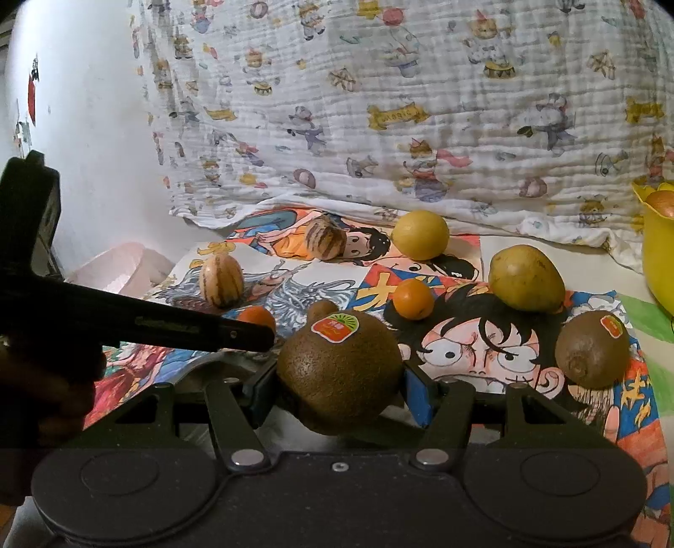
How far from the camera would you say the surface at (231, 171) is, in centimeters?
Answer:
Approximately 51.4 cm.
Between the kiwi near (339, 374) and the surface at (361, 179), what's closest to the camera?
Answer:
The closer one is the kiwi near (339, 374).
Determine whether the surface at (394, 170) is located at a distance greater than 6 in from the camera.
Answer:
Yep
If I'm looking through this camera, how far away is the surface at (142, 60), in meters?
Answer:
Roughly 0.463 m from the viewpoint.
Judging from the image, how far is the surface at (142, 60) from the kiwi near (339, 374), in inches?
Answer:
About 31.4 in apart.
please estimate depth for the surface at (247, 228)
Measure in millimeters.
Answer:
I'd estimate 461 mm.
